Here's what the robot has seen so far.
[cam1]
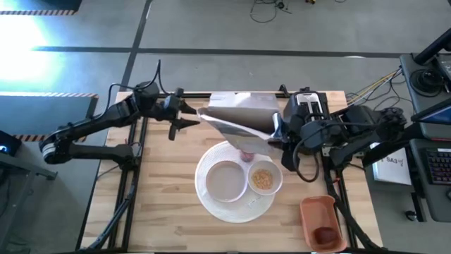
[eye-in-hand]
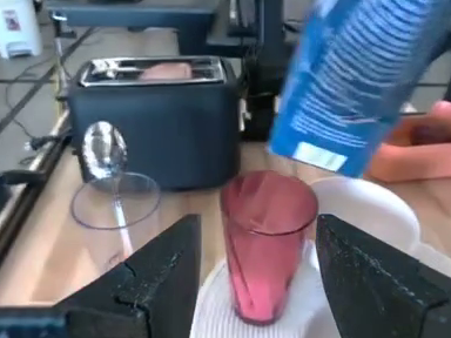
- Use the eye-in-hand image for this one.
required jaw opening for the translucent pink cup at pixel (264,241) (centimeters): 7
